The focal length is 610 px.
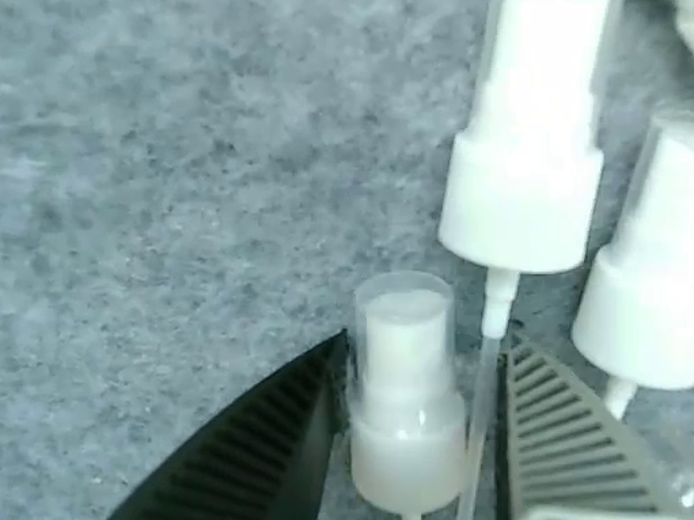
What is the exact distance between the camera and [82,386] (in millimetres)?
133

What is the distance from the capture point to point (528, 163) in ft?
0.276

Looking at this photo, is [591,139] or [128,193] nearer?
[591,139]

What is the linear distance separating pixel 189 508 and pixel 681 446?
0.102 m

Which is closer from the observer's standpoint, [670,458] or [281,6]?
[281,6]

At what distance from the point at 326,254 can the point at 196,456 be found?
41mm

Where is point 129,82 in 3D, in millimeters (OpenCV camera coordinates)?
(-35, -29, 101)

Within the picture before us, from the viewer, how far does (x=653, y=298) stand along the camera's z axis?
9.2 centimetres

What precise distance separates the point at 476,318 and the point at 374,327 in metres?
0.024

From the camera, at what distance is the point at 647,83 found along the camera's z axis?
0.094 metres

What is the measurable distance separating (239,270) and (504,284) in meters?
0.049

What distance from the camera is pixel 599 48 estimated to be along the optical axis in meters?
0.080

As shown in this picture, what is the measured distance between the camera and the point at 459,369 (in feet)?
0.389

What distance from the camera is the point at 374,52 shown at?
9.5 cm

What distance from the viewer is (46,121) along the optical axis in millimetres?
105

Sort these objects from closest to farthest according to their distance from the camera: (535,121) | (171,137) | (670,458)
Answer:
(535,121)
(171,137)
(670,458)

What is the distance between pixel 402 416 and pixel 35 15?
89mm

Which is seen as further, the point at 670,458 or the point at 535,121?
the point at 670,458

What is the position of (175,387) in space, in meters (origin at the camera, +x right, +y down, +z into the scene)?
(-0.036, 0.027, 0.131)

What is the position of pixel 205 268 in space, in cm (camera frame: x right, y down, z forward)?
(-2.6, 0.2, 11.6)

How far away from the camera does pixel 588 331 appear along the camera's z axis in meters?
0.101

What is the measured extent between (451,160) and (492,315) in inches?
1.13

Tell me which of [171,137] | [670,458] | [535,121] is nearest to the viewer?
[535,121]
